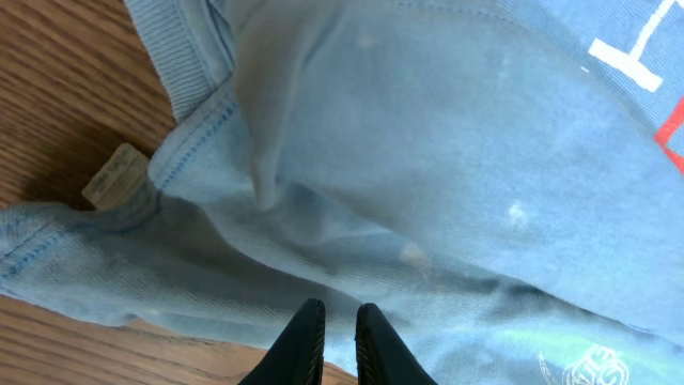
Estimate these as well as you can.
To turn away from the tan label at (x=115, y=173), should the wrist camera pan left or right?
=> right
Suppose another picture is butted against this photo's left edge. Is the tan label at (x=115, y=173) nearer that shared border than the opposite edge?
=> yes
